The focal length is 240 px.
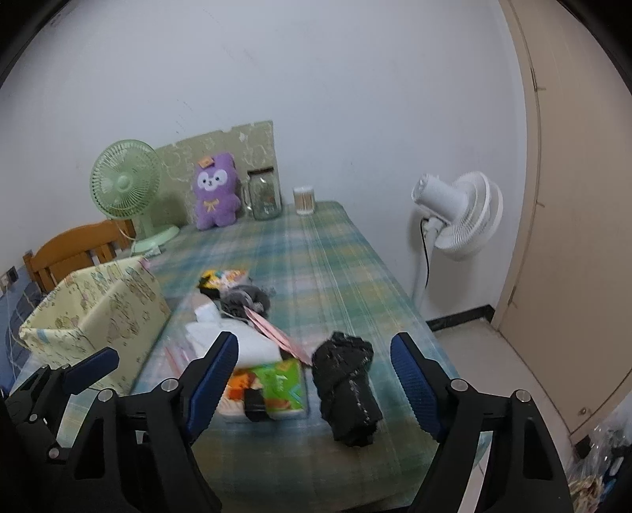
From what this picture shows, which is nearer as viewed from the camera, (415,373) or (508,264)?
(415,373)

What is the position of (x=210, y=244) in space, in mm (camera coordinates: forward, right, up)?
(550, -250, 66)

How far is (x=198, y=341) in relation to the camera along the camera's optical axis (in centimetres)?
20.1

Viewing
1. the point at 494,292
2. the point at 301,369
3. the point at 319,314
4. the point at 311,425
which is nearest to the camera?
the point at 311,425

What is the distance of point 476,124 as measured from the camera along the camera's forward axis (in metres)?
0.65

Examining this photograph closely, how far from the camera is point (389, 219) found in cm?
82.8

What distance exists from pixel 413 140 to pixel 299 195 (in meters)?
0.45

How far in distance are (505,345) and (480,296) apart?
31.9cm

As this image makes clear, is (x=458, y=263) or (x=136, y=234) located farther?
(x=458, y=263)

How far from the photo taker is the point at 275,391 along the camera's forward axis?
17.7 cm

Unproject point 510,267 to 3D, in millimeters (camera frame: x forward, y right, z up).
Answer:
(938, 996, 24)

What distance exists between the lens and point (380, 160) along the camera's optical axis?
2.358ft

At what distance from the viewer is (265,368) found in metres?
0.20

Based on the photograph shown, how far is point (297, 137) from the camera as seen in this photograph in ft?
2.17

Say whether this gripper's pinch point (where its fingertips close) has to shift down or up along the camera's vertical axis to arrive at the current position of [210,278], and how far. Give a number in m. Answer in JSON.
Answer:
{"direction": "up", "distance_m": 0.026}

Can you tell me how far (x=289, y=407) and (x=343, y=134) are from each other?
2.430 feet

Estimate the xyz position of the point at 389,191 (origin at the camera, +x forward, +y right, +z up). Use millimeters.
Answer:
(775, 259, 277)

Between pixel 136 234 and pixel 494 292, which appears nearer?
pixel 136 234

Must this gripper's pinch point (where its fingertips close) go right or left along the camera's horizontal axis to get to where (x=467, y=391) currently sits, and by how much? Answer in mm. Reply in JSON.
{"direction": "right", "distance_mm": 51}

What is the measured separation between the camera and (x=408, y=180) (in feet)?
2.49

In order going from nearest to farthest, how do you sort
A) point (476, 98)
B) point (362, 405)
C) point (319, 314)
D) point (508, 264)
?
point (362, 405) < point (319, 314) < point (476, 98) < point (508, 264)

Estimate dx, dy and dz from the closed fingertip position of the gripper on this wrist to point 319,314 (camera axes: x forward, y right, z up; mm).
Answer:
(166, 5, -16)

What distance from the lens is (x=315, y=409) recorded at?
7.29 inches

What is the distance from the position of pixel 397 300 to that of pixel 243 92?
2.348 feet

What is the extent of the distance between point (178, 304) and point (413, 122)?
84.0cm

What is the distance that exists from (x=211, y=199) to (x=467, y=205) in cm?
73.9

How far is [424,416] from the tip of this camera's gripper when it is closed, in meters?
0.07
